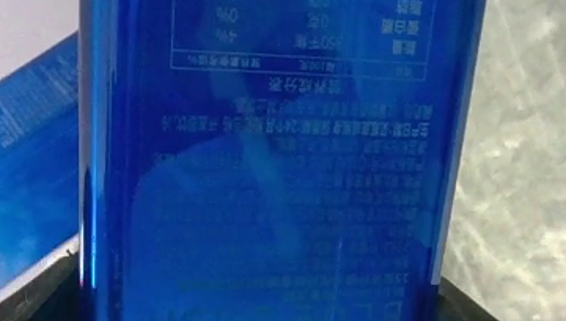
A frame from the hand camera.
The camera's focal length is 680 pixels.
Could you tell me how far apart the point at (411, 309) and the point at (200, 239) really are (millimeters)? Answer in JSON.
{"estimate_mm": 38}
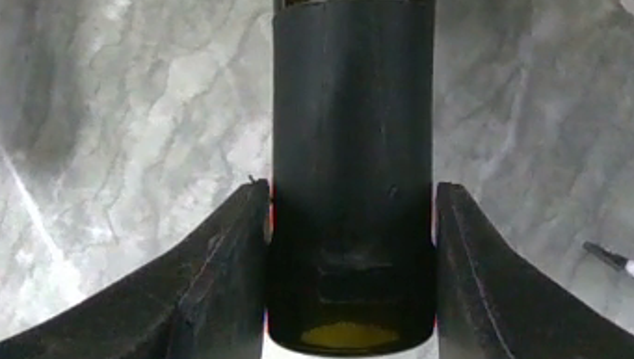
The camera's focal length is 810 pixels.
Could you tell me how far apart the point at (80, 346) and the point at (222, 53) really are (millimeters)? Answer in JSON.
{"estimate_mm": 130}
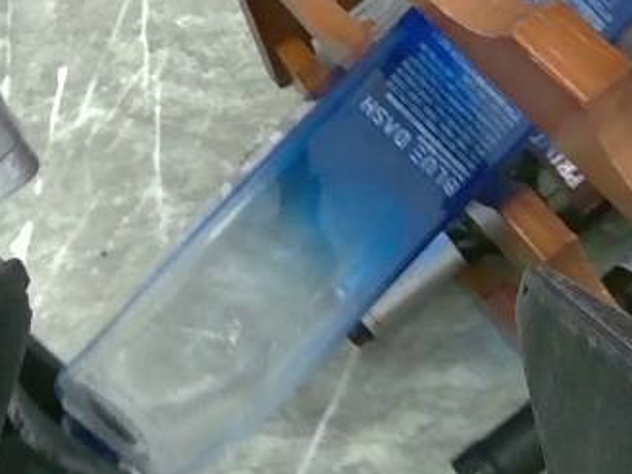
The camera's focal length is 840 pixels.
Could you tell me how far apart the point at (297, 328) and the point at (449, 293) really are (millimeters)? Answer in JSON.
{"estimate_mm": 185}
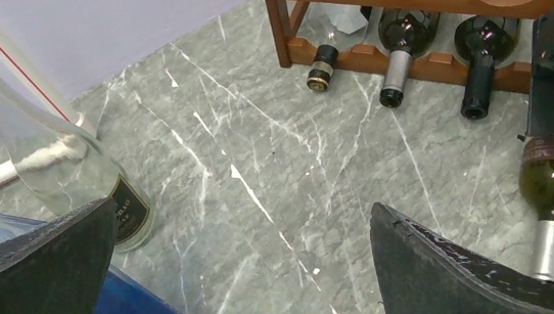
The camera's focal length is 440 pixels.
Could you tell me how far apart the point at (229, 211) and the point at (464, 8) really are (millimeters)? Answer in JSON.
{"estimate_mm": 346}
